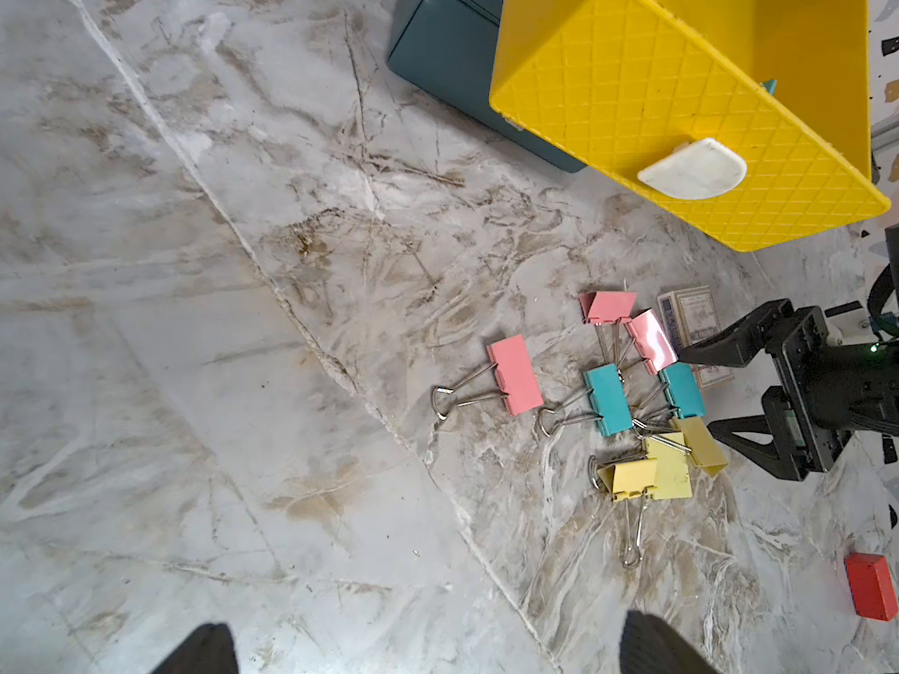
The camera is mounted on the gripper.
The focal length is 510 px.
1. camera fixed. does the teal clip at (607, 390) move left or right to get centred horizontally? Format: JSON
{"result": "left"}
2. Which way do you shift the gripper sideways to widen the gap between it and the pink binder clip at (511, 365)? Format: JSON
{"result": "left"}
